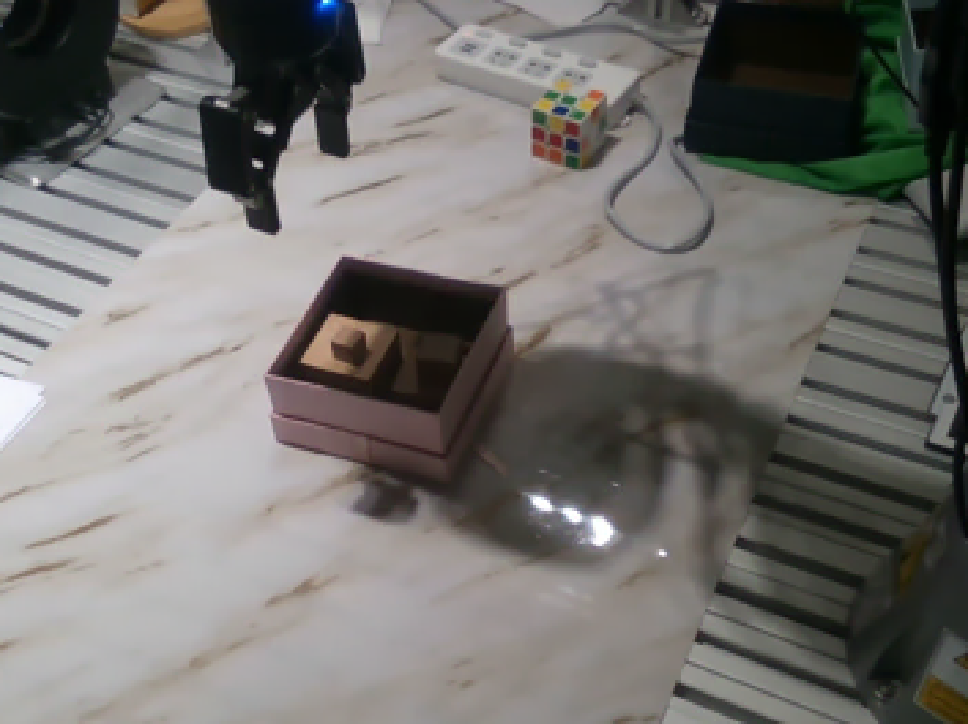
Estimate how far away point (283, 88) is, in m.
0.764
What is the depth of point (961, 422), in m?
0.724
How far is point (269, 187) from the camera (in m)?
0.786
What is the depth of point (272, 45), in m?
0.725
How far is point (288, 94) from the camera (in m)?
0.762
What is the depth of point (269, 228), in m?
0.808
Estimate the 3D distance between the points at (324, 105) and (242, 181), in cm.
12.0
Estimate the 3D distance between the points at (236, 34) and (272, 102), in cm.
4.7
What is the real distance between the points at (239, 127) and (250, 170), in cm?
3.1
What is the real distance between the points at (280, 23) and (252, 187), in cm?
9.9
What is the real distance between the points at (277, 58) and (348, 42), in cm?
9.8
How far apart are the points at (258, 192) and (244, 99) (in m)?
0.062
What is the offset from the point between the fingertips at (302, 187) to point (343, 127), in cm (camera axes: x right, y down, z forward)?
2.7, -4.2, 0.5
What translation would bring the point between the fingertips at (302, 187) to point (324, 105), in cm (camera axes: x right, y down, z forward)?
1.5, -5.5, 0.0
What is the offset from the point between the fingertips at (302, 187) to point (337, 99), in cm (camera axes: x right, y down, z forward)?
2.6, -5.4, -1.6
